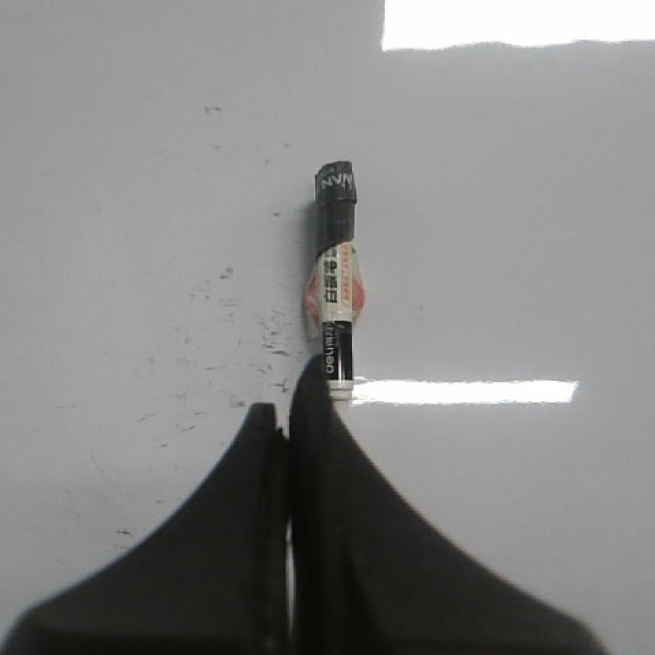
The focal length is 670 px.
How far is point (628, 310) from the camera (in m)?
0.340
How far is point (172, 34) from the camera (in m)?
0.371
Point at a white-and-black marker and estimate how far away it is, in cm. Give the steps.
Pixel: (335, 180)
Edges: (335, 163), (335, 399)
Size in pixels = 399 - 163 = 236 px
Physical size ≈ 11.4 cm
Distance = focal length · physical size / size in pixels = 670 · 11.4 / 236 = 32.4 cm
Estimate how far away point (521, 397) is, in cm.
33.3
